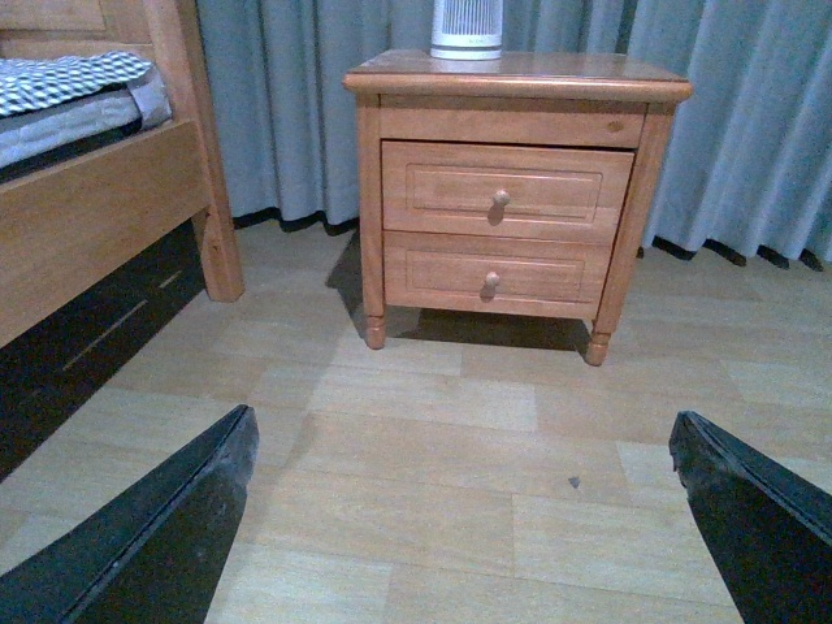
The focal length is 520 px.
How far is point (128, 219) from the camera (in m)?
0.737
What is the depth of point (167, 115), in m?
0.850
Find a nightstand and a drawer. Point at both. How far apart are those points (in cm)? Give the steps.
Nightstand: at (510, 169), depth ≈ 75.6 cm
Drawer: at (544, 194), depth ≈ 76.8 cm
Difference across the image ≈ 6.2 cm
Depth difference = 76.8 − 75.6 = 1.2 cm
Total distance = √(difference across the image² + depth difference²) = √(6.2² + 1.2²) = 6.3 cm
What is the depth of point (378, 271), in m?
0.865
